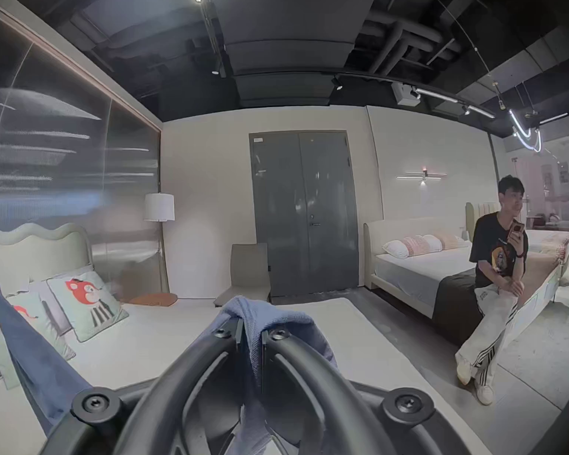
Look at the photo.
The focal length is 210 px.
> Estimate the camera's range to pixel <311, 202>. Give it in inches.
About 114.2 inches from the camera.
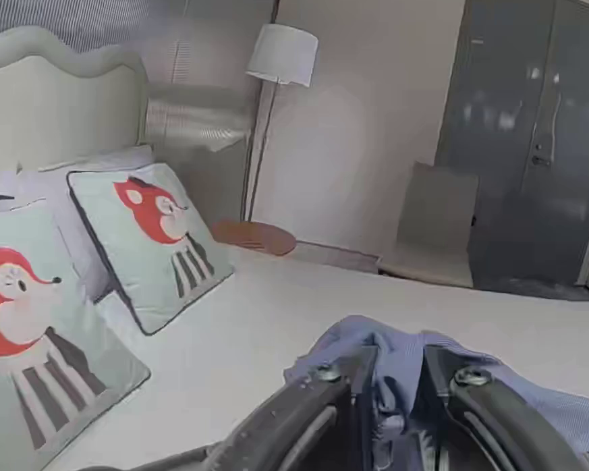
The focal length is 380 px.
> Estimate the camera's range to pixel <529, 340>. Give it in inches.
About 36.6 inches from the camera.
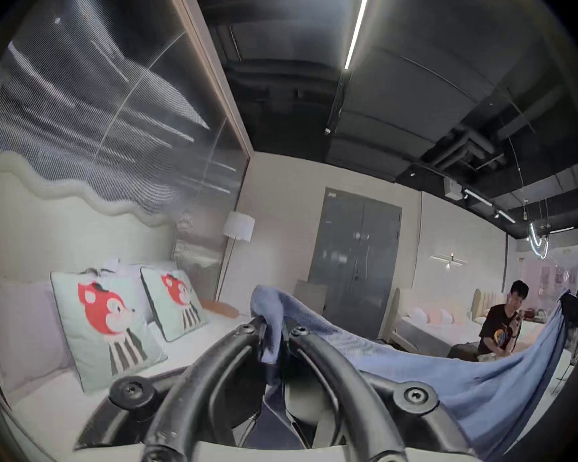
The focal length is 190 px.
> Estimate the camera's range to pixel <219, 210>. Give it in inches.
About 94.7 inches from the camera.
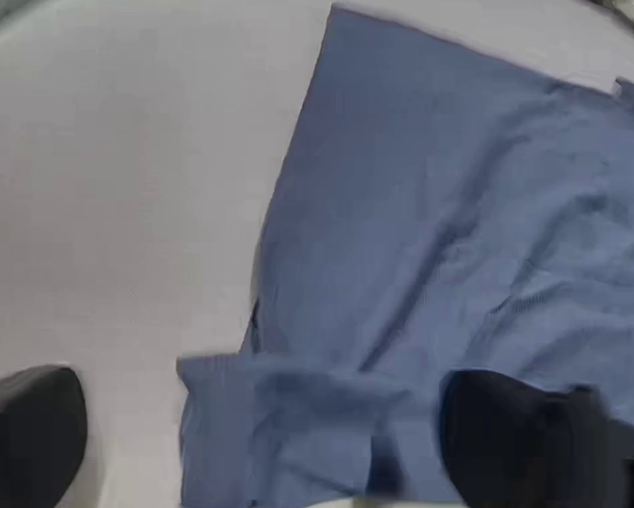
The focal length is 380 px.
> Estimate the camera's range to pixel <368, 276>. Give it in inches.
About 7.6 inches from the camera.
